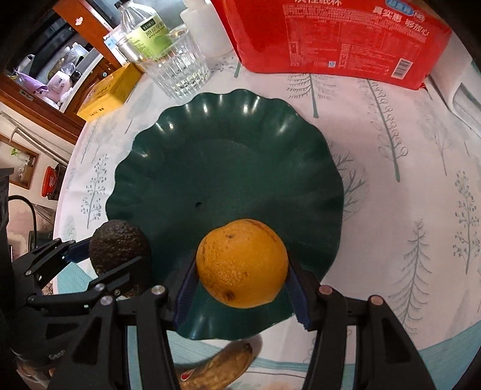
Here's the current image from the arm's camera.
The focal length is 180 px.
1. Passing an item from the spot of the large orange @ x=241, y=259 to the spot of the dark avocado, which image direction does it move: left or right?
left
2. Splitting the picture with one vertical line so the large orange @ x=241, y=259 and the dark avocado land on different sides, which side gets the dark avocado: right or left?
left
